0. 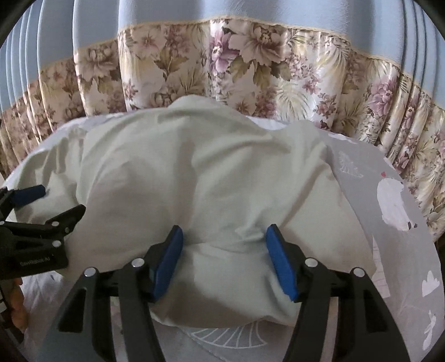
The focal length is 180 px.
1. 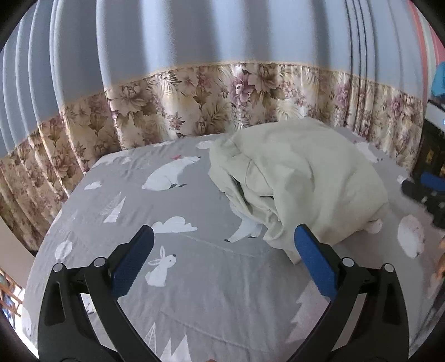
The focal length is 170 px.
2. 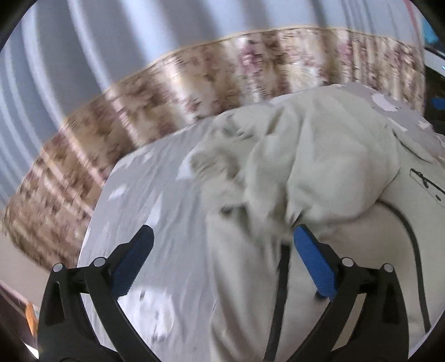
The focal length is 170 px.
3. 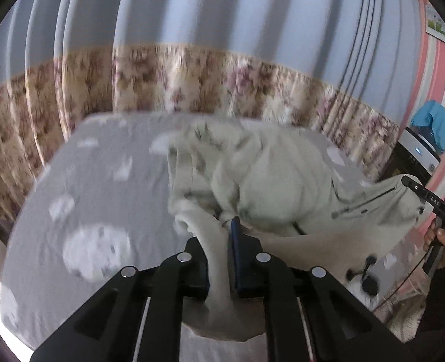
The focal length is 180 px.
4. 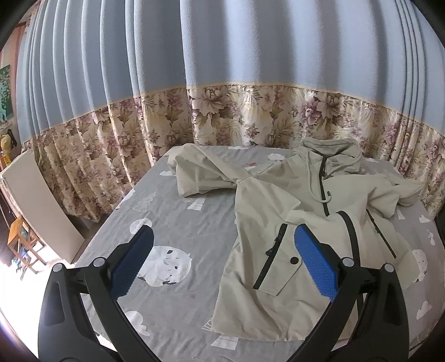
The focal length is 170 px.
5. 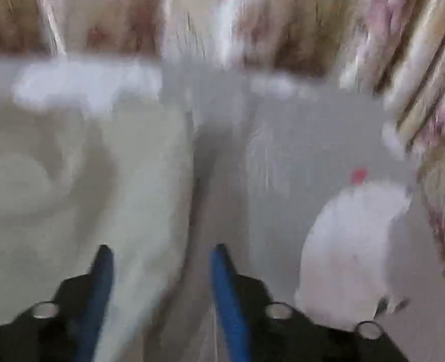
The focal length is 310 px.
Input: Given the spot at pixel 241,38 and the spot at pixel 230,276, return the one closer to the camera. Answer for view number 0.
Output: spot at pixel 230,276
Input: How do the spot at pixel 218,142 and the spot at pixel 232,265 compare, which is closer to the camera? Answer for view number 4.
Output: spot at pixel 232,265
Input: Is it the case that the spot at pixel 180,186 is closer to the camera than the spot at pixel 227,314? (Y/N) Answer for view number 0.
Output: N
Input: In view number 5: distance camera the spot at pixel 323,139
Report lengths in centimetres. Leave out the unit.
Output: 30.8
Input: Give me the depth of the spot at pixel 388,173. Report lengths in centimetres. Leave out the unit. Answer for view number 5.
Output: 29.8
